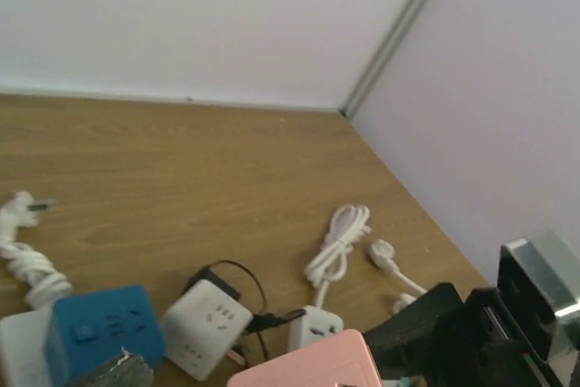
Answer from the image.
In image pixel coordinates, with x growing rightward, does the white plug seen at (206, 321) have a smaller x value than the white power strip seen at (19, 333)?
no
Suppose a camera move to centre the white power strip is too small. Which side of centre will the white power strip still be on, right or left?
left
